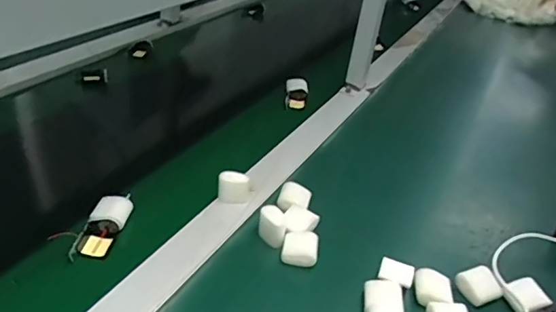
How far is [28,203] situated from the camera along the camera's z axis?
133.1 cm

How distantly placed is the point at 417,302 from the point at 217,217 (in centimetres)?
24.6

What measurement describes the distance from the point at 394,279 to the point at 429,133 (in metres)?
0.927

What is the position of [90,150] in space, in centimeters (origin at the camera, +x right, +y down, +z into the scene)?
(-52.2, -1.6, 133.9)

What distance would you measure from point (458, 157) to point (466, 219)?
312 millimetres

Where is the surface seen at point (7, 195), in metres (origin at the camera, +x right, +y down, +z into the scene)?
(-0.727, 0.105, 1.297)

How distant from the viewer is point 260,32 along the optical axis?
4.503ft

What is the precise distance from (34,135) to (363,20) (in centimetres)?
97.2

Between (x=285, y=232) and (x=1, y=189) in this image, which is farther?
(x=1, y=189)

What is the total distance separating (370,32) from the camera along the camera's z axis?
895 mm

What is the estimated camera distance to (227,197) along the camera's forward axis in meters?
0.591

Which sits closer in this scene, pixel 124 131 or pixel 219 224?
pixel 219 224

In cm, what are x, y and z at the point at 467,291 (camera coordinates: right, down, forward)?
(20.1, 14.3, 50.9)

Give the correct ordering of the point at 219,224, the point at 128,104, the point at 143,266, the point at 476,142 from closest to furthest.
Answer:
1. the point at 143,266
2. the point at 219,224
3. the point at 128,104
4. the point at 476,142

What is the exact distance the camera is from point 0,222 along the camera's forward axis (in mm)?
1281

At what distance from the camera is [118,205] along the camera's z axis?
0.545 m

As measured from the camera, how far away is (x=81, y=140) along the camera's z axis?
1333 millimetres

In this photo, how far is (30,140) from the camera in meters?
1.361

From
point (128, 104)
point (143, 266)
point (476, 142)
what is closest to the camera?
point (143, 266)

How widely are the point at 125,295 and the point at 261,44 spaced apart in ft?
3.446

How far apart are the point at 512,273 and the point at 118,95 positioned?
39.67 inches

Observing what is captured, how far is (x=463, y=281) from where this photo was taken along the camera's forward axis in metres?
0.510

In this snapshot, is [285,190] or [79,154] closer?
[285,190]
